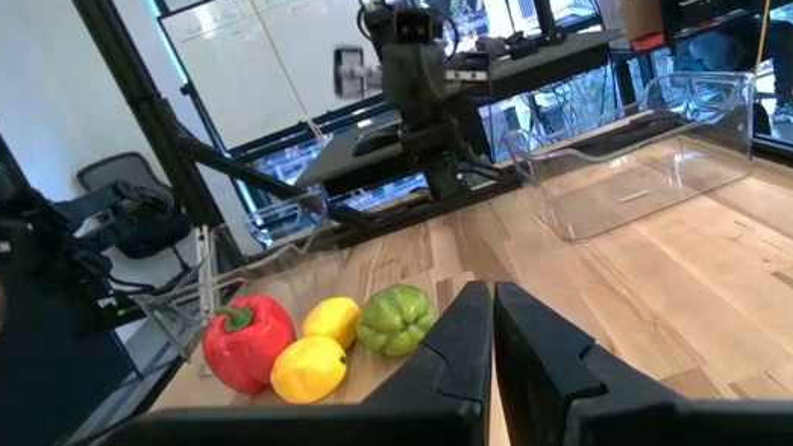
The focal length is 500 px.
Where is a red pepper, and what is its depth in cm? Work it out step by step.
Location: (249, 337)
Edges: (223, 382), (270, 299)
Apparent size = sqrt((270 - 223)**2 + (382 - 299)**2) = 95 px
Actual size ~ 8.3 cm
Distance from the camera = focal length * actual size / apparent size = 500 * 8.3 / 95 = 43.7 cm
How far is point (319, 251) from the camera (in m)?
0.762
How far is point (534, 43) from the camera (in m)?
1.231
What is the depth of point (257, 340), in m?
0.436
